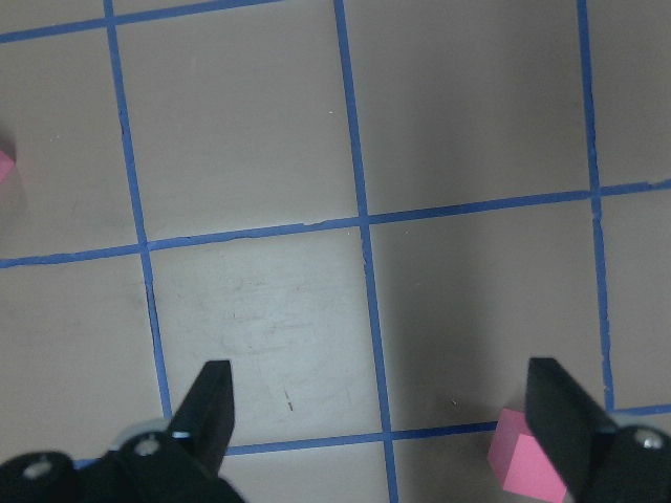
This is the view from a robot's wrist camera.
camera depth of the spot at (231,50): 49.9 cm
camera depth of the spot at (418,346): 52.0 cm
camera depth of the spot at (622,230): 50.2 cm
camera depth of the spot at (150,147): 51.1 cm
camera depth of the spot at (19,133): 51.4 cm
camera depth of the spot at (348,431): 53.2 cm
depth reading for the spot at (373,137): 50.2 cm
